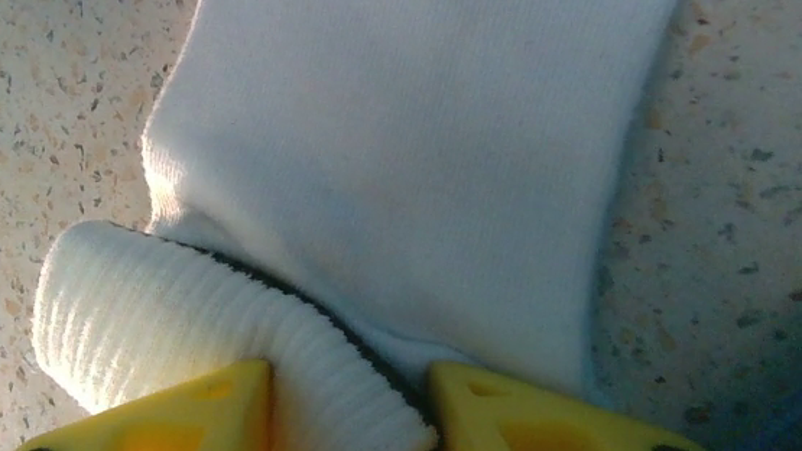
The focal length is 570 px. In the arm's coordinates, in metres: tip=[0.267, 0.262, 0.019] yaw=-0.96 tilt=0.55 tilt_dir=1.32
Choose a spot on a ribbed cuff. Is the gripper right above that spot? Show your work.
Ribbed cuff: at (139, 314)
Going straight down, the gripper lands at: (350, 389)
Offset right in the image ≈ -0.034 m
Offset up in the image ≈ 0.012 m
Image right, in the arm's axes = (cos(yaw), sin(yaw)) = (cos(-0.96), sin(-0.96)) = (0.574, -0.819)
Image up, in the arm's axes = (-sin(yaw), cos(yaw)) = (0.819, 0.574)
Move = offset right × image right + offset up × image up = -0.034 × (0.574, -0.819) + 0.012 × (0.819, 0.574) = (-0.010, 0.035) m
Goal = tip + move = (0.267, 0.262) + (-0.010, 0.035) = (0.257, 0.297) m
Length of the move = √((-0.010)² + 0.035²) = 0.036 m
Lined up (within 0.02 m)? 0.036 ≥ 0.02, so no
